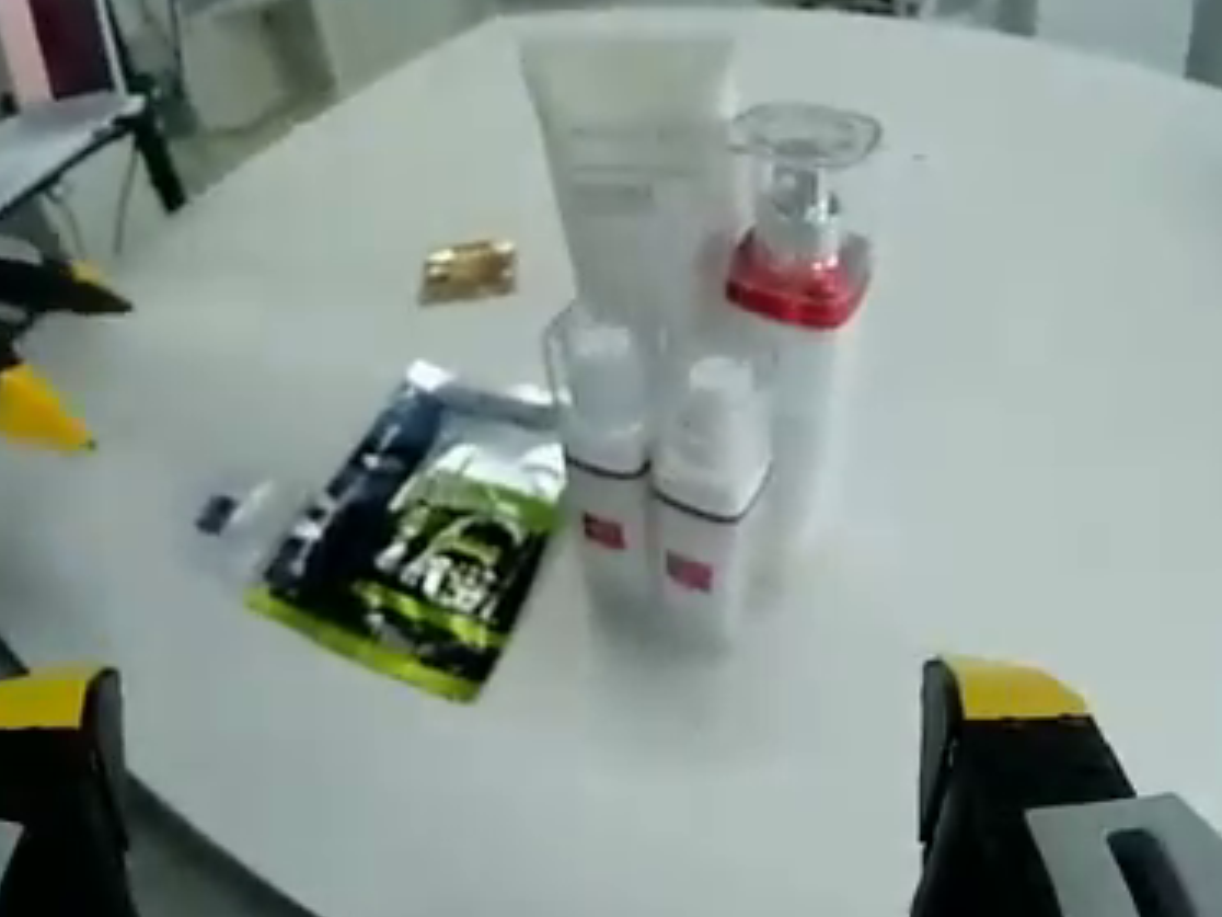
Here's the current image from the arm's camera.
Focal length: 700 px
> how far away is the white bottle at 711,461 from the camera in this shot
Roughly 6.6 in.
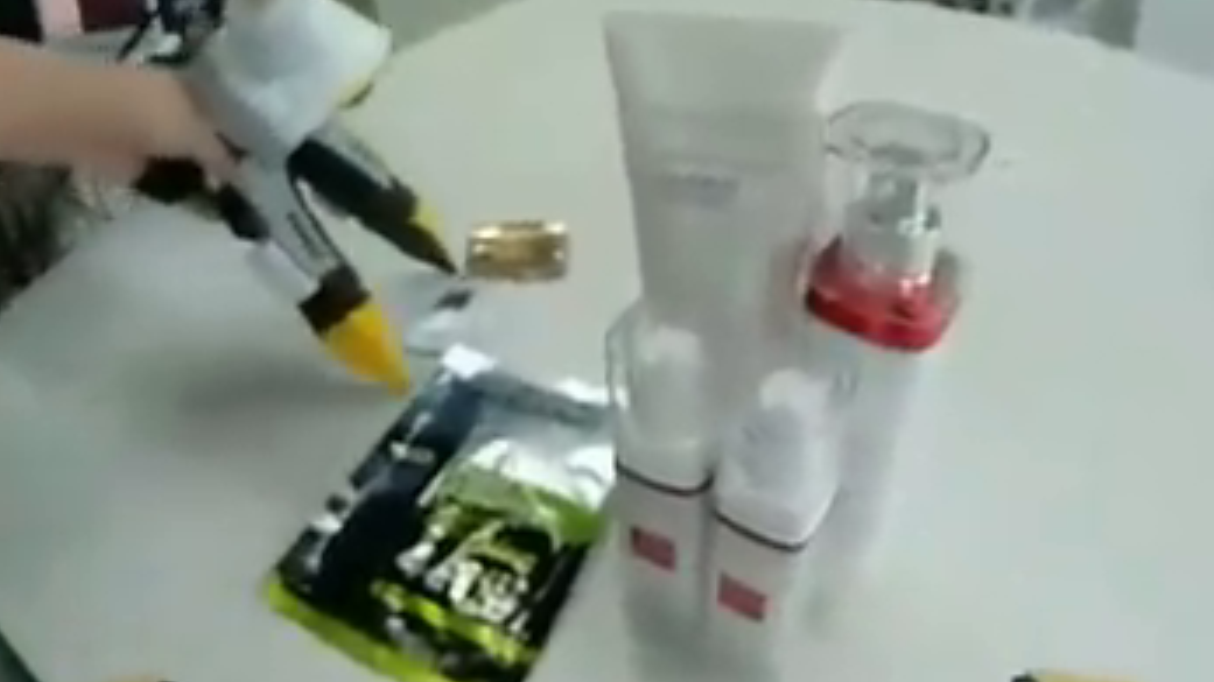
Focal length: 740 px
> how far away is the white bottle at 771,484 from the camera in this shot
Roughly 6.6 in.
